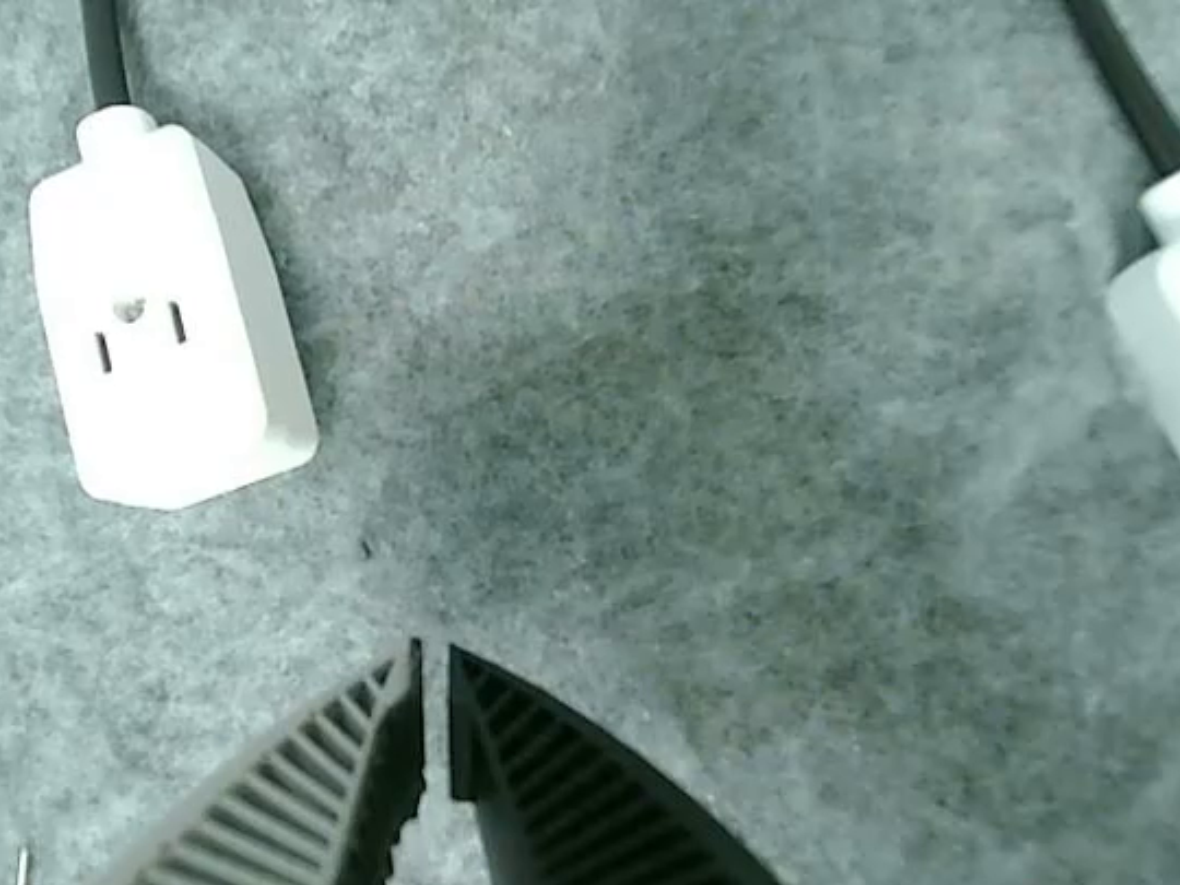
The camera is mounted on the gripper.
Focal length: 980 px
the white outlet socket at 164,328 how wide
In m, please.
0.032 m
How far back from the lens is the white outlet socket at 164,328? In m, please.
0.133 m
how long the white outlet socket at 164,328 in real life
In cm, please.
5.8 cm
